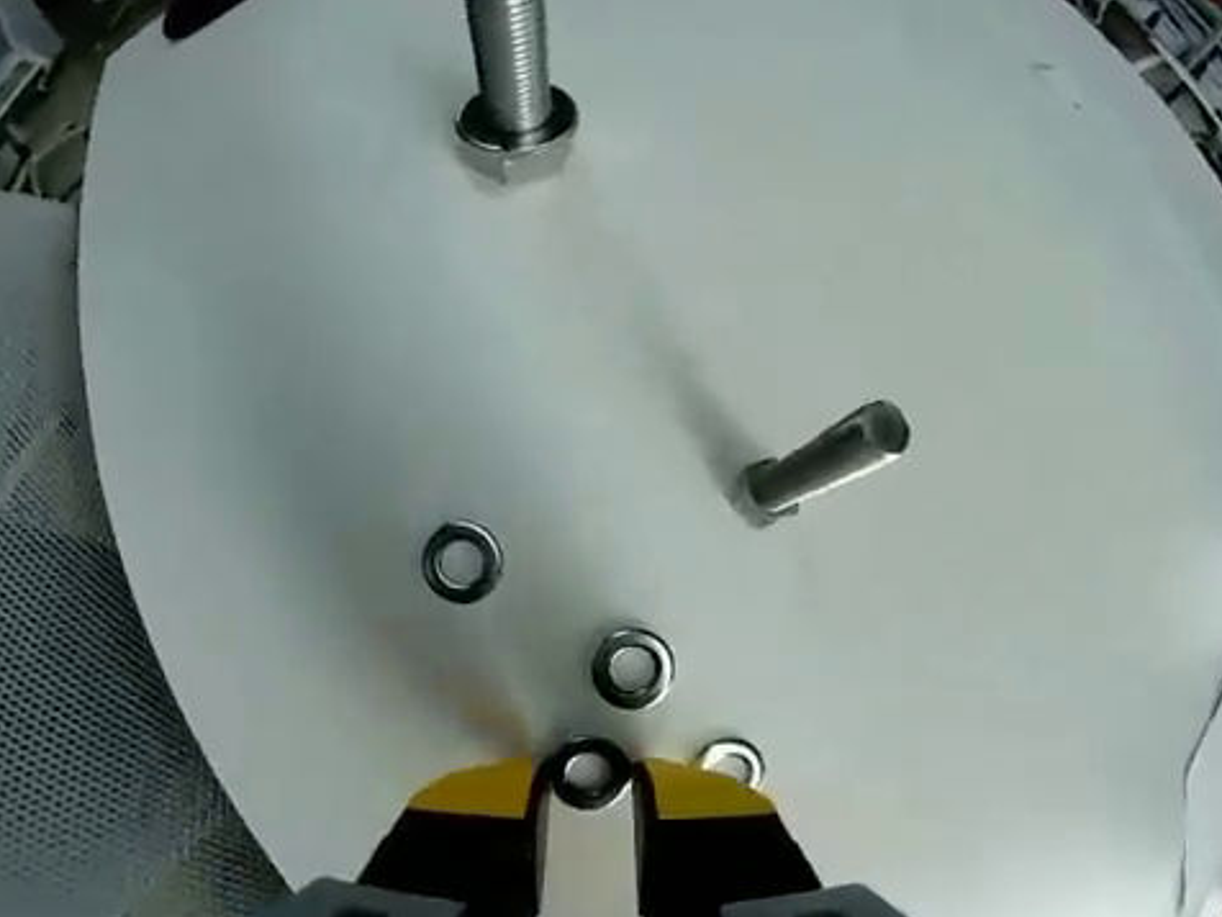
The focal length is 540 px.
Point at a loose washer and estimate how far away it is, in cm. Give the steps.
Position in the image: (460, 561)
Edges: (460, 522), (460, 602)
Span in the image = 602 - 522 = 80 px
Actual span ≈ 1.9 cm
Distance from the camera = focal length * actual span / span in the image = 540 * 1.9 / 80 = 12.8 cm
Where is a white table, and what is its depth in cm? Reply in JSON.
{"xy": [994, 301], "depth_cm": 13.7}
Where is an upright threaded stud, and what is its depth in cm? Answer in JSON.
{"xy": [514, 65], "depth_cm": 10.0}
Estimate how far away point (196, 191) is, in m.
0.146
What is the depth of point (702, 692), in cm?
12.5
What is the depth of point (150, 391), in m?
0.136
